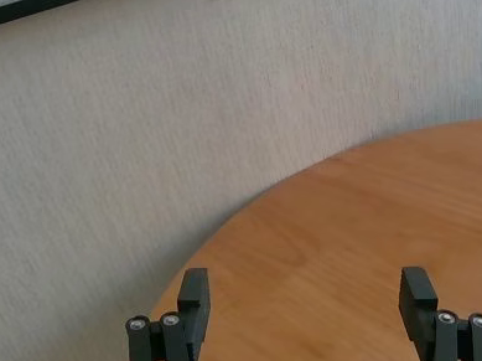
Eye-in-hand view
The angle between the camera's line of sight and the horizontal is 31 deg.
